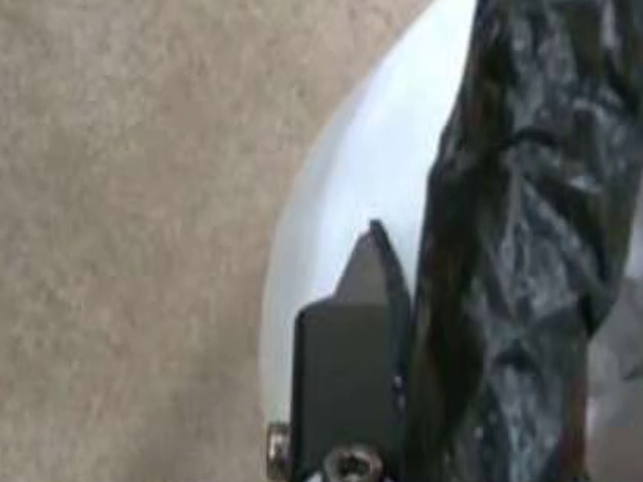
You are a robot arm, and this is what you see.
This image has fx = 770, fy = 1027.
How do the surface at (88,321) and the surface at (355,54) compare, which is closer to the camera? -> surface at (88,321)
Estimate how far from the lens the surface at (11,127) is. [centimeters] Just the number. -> 45.4
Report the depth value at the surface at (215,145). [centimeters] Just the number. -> 50.4
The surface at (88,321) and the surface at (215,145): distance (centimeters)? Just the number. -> 12.3
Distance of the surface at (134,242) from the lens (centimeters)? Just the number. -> 46.1
